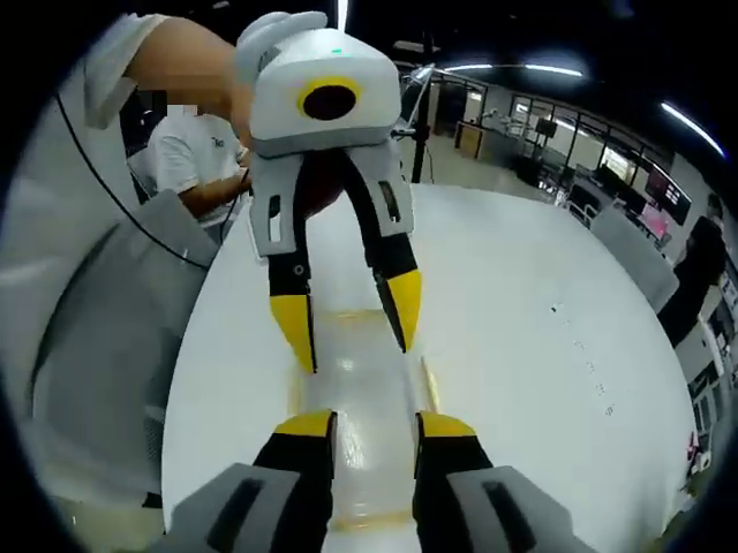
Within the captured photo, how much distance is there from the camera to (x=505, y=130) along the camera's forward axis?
3760 millimetres

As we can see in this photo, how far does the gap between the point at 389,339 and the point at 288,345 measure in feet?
0.40

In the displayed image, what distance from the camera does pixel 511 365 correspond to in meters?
0.27

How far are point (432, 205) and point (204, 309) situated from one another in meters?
0.53

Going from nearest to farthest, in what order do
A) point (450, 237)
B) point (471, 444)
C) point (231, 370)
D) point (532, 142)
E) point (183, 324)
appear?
point (471, 444) < point (231, 370) < point (183, 324) < point (450, 237) < point (532, 142)

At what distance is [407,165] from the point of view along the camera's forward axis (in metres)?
3.01

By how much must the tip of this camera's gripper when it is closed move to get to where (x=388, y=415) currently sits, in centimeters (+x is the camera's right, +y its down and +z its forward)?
(0.7, 6.9, 9.9)

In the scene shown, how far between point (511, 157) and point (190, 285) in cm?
551.2

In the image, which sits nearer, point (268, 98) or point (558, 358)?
point (268, 98)

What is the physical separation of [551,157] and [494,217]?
4957mm

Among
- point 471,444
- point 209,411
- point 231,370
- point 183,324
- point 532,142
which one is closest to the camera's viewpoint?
point 471,444

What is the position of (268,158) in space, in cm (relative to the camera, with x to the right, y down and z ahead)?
(-5.9, -7.9, 11.6)

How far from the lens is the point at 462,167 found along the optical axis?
3423 millimetres

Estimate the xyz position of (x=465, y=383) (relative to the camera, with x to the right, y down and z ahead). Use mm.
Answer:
(110, 103, 253)

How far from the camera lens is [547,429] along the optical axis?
0.20 meters

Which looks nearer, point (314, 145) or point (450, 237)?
point (314, 145)

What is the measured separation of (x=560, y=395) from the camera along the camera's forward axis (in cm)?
23.2

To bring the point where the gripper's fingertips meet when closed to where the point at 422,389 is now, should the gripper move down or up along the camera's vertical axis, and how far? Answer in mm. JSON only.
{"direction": "down", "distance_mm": 50}

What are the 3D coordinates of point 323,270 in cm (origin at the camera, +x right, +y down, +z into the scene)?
(-7.2, -3.6, 36.8)

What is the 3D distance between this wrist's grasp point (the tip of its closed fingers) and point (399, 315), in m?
0.05

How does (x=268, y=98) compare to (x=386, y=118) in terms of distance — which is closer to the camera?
(x=268, y=98)

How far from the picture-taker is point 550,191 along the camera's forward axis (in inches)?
135.75

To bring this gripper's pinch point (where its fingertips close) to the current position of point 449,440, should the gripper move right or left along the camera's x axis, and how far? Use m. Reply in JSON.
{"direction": "right", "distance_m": 0.020}

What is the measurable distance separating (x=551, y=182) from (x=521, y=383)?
16.948ft

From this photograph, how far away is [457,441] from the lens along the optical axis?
0.256ft

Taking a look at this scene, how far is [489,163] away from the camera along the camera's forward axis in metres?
3.99

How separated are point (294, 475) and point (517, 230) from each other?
2.093 ft
